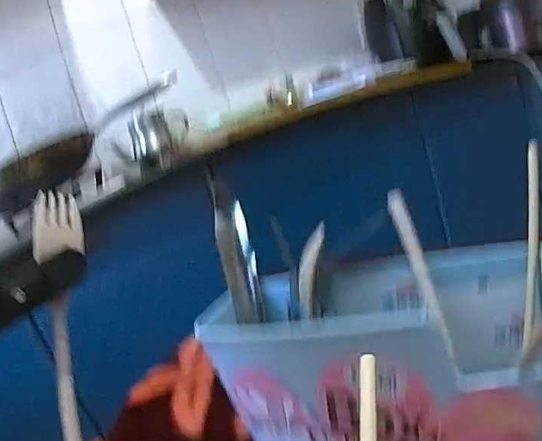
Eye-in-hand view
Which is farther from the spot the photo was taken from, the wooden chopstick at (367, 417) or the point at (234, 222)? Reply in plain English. My answer is the point at (234, 222).
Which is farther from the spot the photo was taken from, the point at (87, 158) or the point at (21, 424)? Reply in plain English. My answer is the point at (87, 158).
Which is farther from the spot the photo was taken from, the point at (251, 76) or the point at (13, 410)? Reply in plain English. My answer is the point at (251, 76).
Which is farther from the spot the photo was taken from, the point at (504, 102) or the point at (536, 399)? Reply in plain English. My answer is the point at (504, 102).
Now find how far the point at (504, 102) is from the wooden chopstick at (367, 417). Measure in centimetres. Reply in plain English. 117 cm
